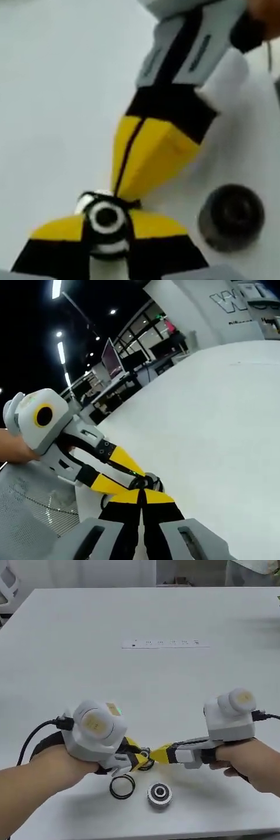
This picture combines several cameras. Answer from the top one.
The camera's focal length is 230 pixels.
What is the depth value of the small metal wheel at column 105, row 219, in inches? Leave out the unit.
4.9
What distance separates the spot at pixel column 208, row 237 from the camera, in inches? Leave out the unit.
5.1
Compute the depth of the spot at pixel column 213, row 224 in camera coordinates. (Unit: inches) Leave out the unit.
5.1
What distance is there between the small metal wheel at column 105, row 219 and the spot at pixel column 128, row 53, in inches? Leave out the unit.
8.6
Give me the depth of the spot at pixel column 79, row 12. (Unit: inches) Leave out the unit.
15.5
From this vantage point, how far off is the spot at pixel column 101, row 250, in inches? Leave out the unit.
4.5
